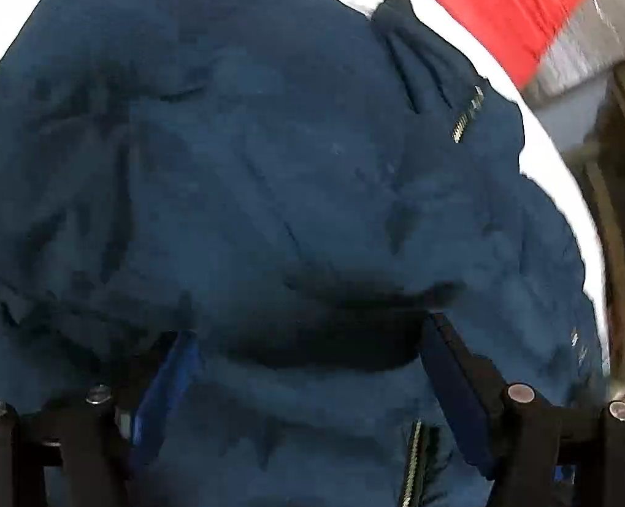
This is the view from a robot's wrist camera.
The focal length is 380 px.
<question>I'd like to know how much farther point (463, 368) is than point (487, 458) from where the camera is. (in inches) No need to be exact. Tell me briefly.</question>
<answer>Point (463, 368) is farther from the camera than point (487, 458) by 1 inch.</answer>
<question>Is point (322, 351) nearer than 4 inches to the camera or not? Return a boolean.</question>
<answer>false</answer>
<question>Which of point (297, 483) or point (549, 83) is the shorter distance from the camera? Tell me briefly.</question>
<answer>Of point (297, 483) and point (549, 83), the shallower in depth is point (297, 483).</answer>
<question>Compute the norm of the vector from point (3, 374) to point (549, 83). (in inches) No need to be exact. Tell me briefly.</question>
<answer>The segment joining point (3, 374) and point (549, 83) has a length of 43 inches.</answer>
<question>How far is point (451, 180) from where the picture was taken (inches)? No need to be exact. Tell me briefly.</question>
<answer>From where the picture was taken, point (451, 180) is about 6 inches away.</answer>
<question>How far off is point (3, 374) from whoever took this picture (inches)? No need to be exact. Tell me briefly.</question>
<answer>The estimated depth of point (3, 374) from the camera is 3 inches.</answer>
<question>Please give distance of point (451, 180) from point (463, 368). (in inches) No need to be exact. Tell me briefly.</question>
<answer>Measured point to point, point (451, 180) and point (463, 368) are 4 inches apart.</answer>
